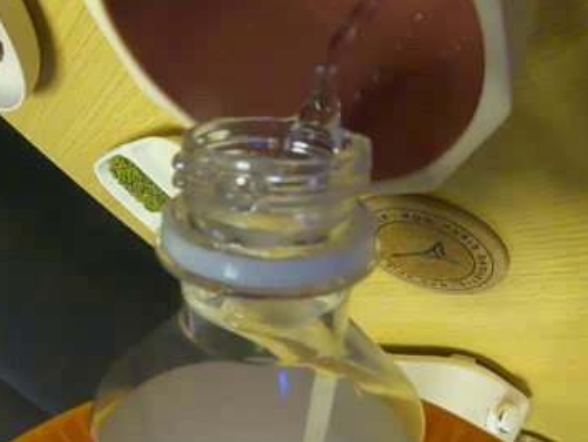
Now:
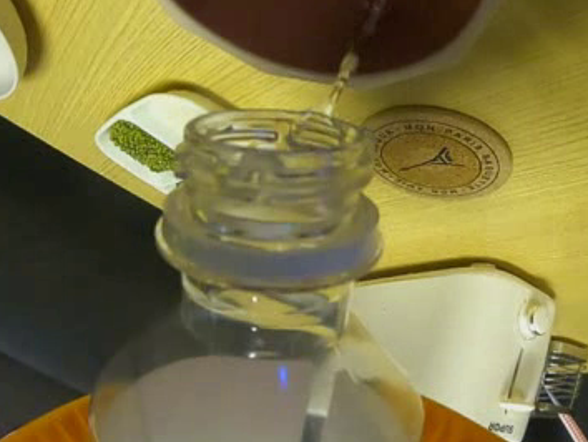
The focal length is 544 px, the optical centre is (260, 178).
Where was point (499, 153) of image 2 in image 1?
[496, 255]
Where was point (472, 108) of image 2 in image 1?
[474, 206]
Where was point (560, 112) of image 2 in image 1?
[566, 221]
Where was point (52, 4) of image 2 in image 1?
[69, 26]
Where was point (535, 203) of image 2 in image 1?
[526, 308]
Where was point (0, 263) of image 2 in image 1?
out of view
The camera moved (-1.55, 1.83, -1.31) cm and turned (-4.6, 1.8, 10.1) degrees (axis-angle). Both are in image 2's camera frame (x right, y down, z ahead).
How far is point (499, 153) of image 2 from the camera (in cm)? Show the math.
Same point in image 1: (496, 255)
Lens distortion: too large to triangulate
Estimated depth ≈ 29.0 cm
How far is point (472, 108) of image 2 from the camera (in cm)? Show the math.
Same point in image 1: (474, 206)
Lens distortion: too large to triangulate
Estimated depth ≈ 27.5 cm
